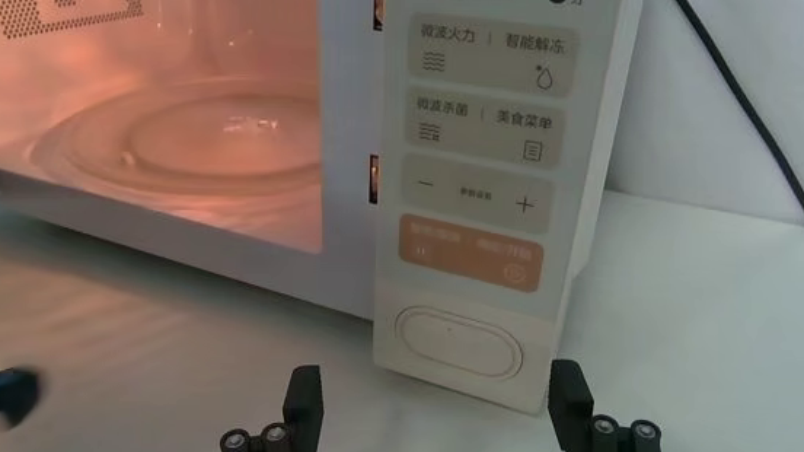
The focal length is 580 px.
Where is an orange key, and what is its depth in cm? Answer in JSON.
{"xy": [472, 255], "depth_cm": 22.8}
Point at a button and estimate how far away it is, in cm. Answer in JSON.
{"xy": [456, 344], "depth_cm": 25.0}
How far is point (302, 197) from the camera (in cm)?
36.0
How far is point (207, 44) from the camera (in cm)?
60.9
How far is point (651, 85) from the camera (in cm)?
45.6
